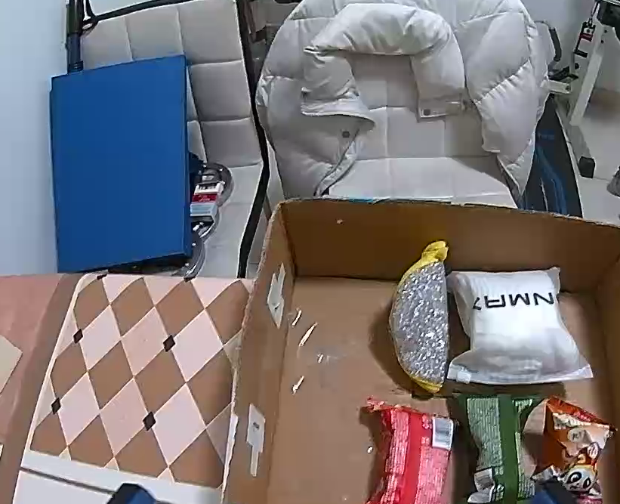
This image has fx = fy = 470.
closer to camera: the point at (600, 134) or the point at (145, 390)? -> the point at (145, 390)
